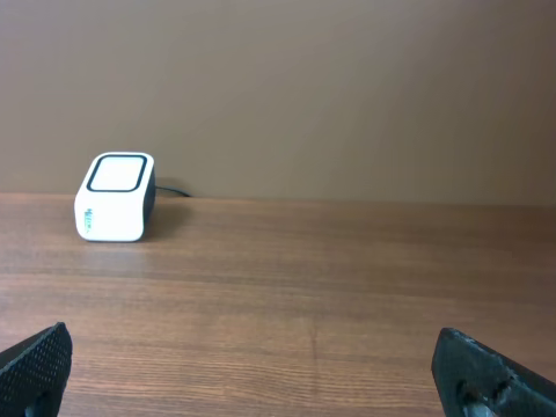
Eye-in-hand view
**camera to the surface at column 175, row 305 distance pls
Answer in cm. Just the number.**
38.4

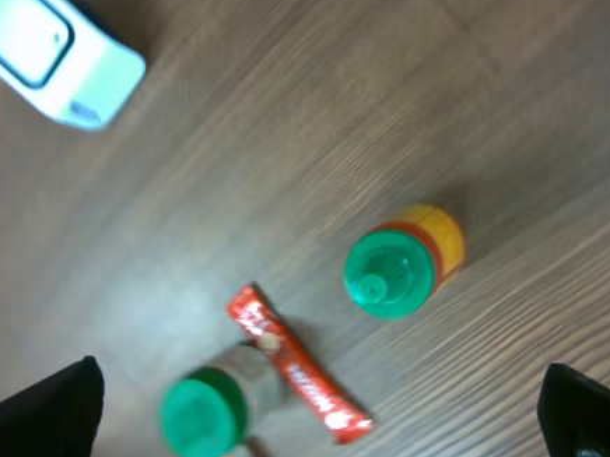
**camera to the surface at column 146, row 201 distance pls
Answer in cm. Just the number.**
44.0

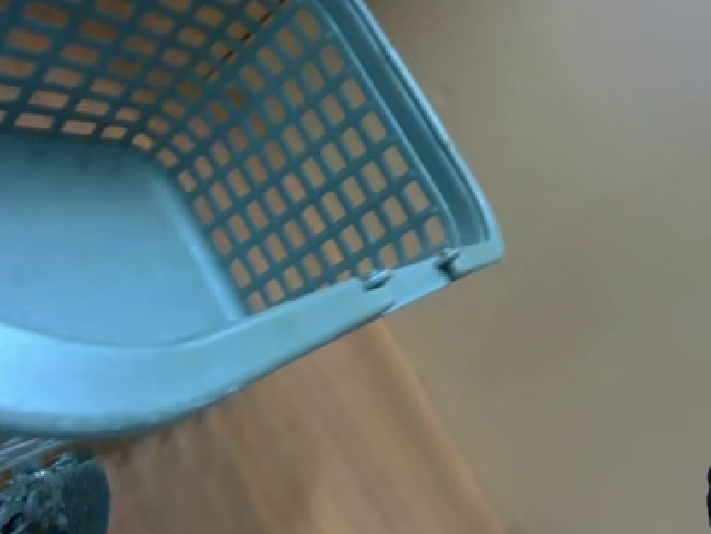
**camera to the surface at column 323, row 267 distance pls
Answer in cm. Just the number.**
49.6

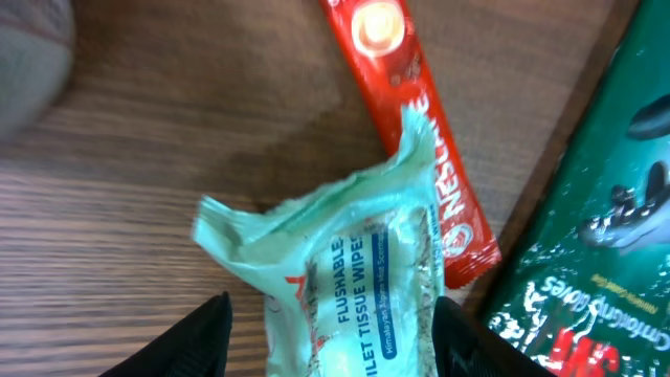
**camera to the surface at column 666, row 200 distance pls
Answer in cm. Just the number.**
15.6

